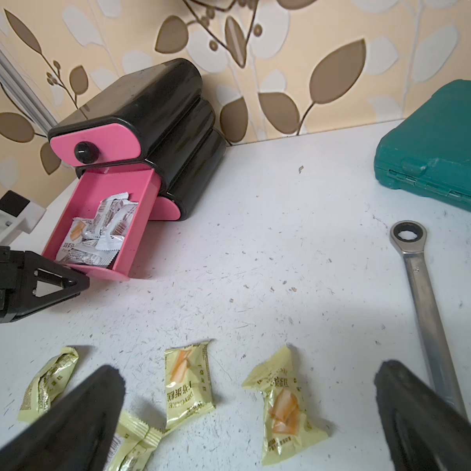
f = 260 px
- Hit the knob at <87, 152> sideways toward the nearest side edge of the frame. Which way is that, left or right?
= left
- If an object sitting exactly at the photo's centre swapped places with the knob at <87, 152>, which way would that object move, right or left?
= left
